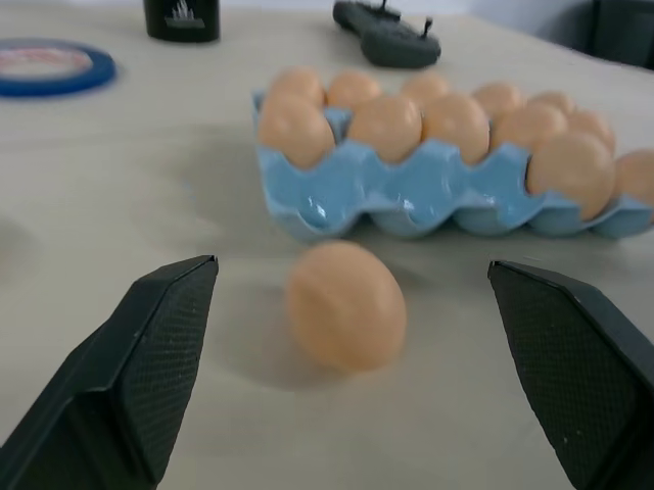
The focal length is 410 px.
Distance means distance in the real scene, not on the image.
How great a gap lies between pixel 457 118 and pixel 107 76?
0.962ft

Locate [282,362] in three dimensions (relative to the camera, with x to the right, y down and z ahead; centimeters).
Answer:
(-1.5, 4.2, 14.4)

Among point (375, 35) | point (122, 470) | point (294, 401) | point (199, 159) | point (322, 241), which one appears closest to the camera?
point (122, 470)

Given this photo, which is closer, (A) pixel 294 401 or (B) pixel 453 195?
(A) pixel 294 401

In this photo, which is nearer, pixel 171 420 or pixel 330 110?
pixel 171 420

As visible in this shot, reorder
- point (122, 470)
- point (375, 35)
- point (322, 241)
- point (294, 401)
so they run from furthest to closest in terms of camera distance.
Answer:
point (375, 35) → point (322, 241) → point (294, 401) → point (122, 470)

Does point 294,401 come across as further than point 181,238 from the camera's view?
No

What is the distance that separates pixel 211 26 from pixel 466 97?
346 millimetres

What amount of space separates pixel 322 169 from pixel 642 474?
0.17 meters

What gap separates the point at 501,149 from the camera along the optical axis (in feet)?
0.72

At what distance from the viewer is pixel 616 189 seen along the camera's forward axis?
8.66 inches

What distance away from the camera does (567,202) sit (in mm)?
196

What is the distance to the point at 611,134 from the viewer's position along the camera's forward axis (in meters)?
0.25

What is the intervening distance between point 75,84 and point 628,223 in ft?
1.28

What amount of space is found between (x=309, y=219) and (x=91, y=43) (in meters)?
0.40

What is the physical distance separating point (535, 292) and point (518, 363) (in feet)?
0.06

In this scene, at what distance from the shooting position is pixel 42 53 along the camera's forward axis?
0.36 m

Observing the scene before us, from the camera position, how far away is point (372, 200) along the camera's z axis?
19.2 cm

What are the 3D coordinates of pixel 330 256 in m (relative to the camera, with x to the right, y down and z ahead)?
(0.002, 0.003, 0.137)

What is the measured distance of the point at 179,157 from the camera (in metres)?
0.25

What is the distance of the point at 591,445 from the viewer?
2.55 inches

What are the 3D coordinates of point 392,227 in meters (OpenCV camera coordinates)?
(0.033, -0.010, 0.196)

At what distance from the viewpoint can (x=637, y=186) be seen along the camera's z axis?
0.703 ft
